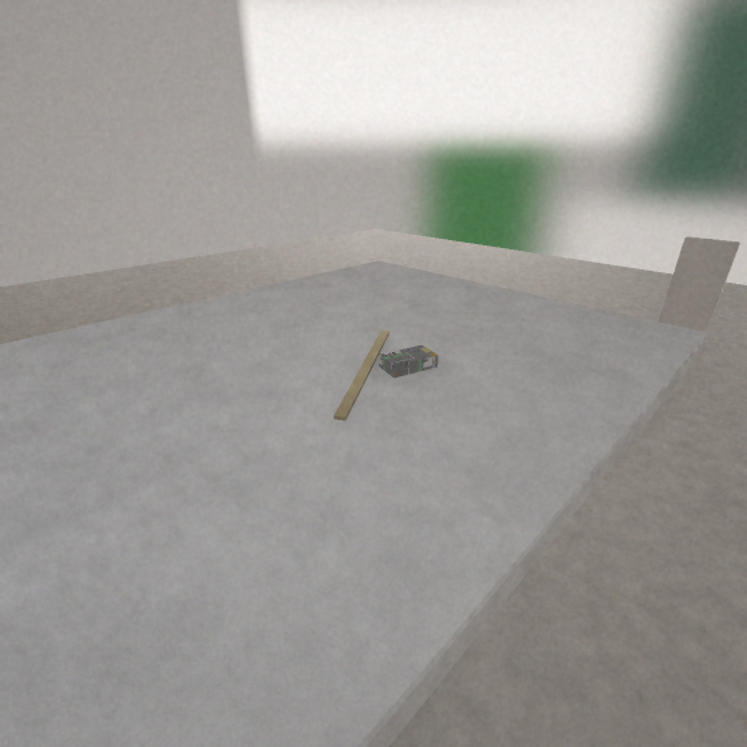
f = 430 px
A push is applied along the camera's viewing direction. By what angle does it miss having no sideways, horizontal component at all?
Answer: 63°
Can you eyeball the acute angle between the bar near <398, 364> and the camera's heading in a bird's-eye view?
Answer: 62°
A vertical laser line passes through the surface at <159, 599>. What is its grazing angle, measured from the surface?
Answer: 90°
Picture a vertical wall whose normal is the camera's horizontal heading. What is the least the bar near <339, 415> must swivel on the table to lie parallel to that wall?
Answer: 78°
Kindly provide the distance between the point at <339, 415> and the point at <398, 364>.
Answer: 106 millimeters
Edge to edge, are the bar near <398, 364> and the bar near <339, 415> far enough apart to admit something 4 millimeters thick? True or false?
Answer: True
